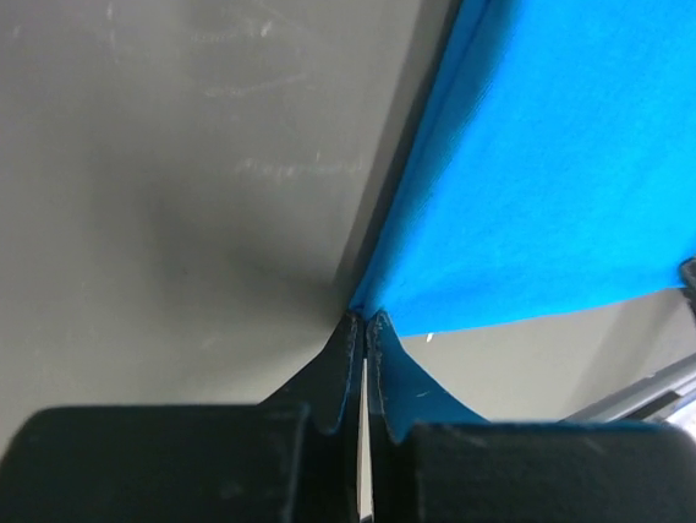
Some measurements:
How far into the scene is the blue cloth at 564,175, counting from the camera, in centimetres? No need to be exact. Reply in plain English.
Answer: Maybe 15 cm.
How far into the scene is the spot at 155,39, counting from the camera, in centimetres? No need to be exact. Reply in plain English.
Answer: Maybe 8 cm.
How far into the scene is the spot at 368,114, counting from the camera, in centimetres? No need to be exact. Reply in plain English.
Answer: Maybe 11 cm.
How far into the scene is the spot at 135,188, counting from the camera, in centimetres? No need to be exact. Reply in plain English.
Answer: Maybe 10 cm.
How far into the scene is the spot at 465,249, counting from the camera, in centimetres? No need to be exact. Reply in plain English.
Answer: Maybe 15 cm.
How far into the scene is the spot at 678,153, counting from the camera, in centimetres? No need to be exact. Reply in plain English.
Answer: Maybe 18 cm.
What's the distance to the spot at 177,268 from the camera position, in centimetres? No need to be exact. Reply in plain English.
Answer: The camera is 11 cm from the spot at 177,268.
